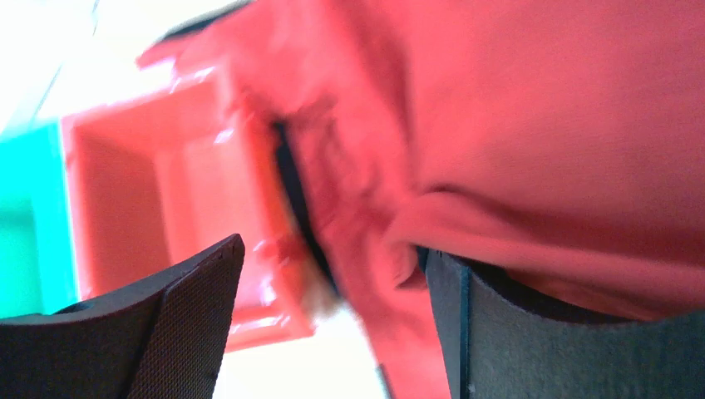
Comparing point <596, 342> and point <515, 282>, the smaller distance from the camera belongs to point <596, 342>.
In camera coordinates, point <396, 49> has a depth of 238 mm.
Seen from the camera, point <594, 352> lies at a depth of 49 mm.
